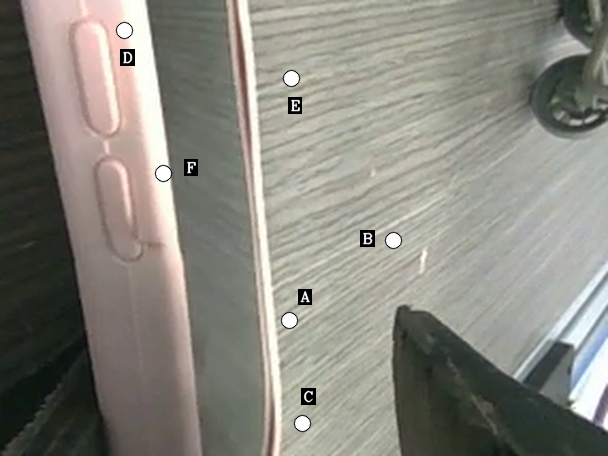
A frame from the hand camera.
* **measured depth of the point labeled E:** 18.6 cm.
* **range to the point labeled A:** 20.5 cm.
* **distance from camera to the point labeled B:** 25.0 cm.
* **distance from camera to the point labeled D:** 8.4 cm.
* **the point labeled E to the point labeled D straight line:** 10.4 cm.
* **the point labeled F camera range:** 9.1 cm.
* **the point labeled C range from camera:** 22.0 cm.
